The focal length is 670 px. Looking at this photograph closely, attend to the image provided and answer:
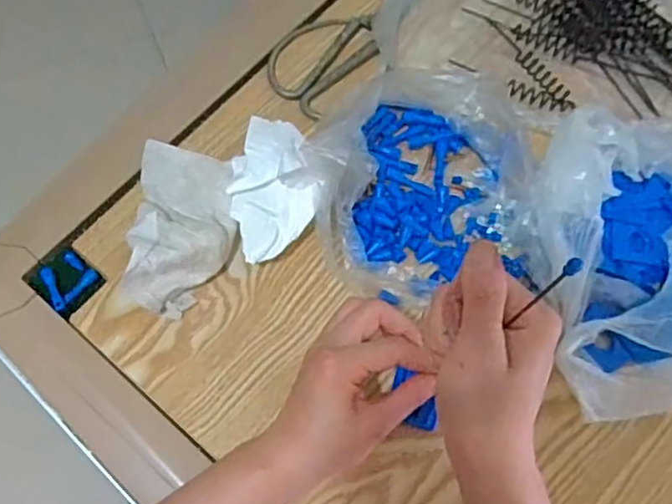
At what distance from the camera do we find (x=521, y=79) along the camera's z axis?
0.59 metres

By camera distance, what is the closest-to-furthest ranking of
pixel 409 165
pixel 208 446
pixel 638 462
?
pixel 208 446 → pixel 638 462 → pixel 409 165

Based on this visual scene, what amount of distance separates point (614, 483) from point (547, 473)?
1.75 inches

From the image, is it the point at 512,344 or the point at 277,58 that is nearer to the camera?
the point at 512,344

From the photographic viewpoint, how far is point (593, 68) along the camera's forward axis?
2.007ft

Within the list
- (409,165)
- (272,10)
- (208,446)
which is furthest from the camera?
(272,10)

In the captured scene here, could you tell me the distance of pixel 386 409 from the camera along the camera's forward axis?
0.40m

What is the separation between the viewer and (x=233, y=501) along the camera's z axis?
0.38 metres

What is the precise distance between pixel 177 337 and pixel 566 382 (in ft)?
0.88

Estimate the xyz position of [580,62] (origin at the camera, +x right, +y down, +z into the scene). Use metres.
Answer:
(0.194, -0.152, 0.613)

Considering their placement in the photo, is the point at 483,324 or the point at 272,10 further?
the point at 272,10

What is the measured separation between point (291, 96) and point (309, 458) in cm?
30.6

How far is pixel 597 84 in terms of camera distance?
0.60 meters

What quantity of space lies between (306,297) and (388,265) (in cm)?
6.4

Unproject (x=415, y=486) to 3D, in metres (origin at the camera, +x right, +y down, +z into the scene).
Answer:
(0.052, 0.157, 0.446)

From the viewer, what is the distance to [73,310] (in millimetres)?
466

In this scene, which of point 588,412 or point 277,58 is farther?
point 277,58

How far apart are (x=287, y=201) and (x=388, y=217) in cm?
7.9

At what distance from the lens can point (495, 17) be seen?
62.5 centimetres

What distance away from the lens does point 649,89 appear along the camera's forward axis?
61.0 cm

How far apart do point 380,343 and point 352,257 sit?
10.3cm

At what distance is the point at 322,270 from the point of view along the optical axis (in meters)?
0.50

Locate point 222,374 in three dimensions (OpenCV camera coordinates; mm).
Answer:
(-80, 86, 457)
